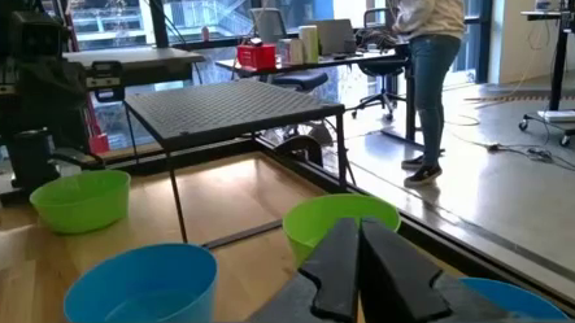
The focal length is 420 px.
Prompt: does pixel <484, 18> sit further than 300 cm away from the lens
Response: Yes.

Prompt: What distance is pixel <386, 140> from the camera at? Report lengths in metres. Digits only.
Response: 3.685

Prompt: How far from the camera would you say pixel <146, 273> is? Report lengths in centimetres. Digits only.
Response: 40.7

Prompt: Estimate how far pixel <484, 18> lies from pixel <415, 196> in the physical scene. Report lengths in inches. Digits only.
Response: 138.4

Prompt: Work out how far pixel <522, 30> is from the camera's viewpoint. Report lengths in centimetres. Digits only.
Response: 497.8

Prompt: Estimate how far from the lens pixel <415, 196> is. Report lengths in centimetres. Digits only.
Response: 264.1

